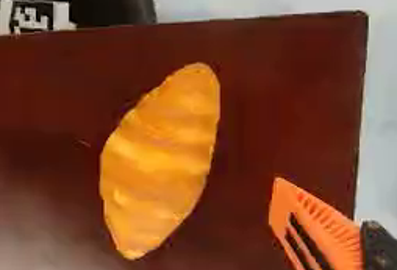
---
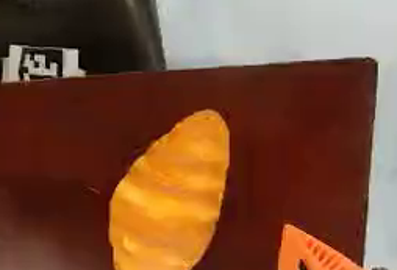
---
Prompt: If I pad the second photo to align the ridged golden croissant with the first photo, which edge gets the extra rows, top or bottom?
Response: bottom

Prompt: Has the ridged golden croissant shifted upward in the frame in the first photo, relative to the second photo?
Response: yes

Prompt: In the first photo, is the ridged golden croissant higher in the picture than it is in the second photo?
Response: yes

